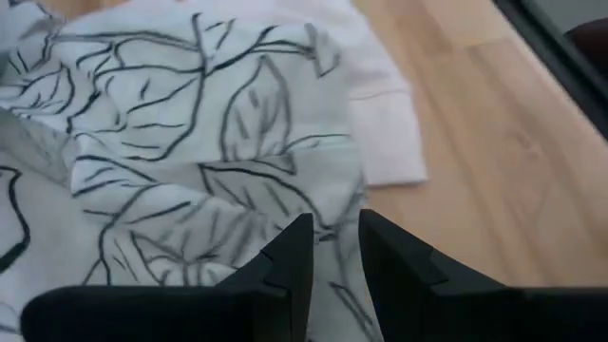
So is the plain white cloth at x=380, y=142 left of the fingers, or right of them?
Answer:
right
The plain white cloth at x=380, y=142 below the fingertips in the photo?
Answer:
no
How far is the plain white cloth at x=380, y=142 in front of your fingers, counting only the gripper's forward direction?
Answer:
4 cm
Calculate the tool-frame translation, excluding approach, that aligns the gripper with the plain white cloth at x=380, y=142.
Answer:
2 cm to the right, 2 cm up
